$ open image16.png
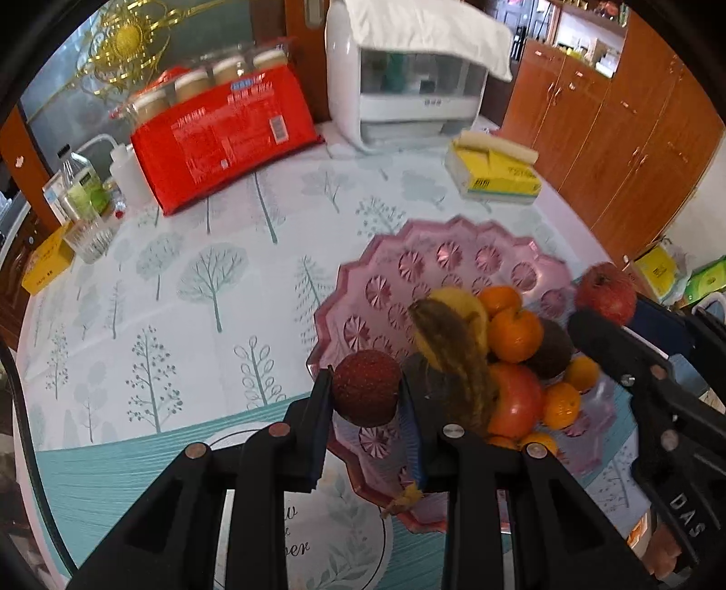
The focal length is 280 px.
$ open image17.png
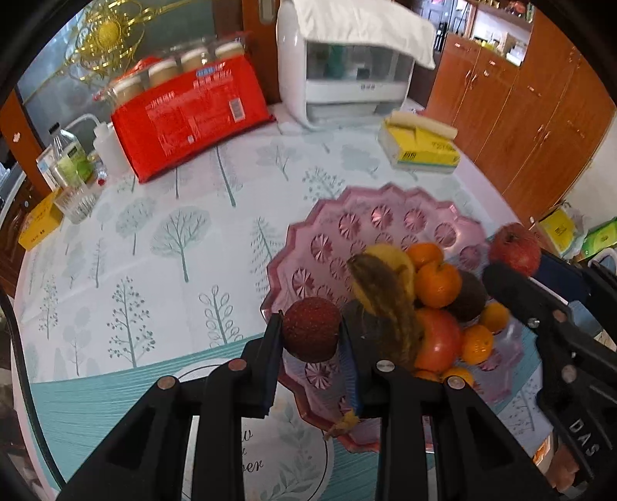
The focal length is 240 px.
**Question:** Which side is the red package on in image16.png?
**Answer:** Left

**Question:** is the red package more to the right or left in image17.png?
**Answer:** Left

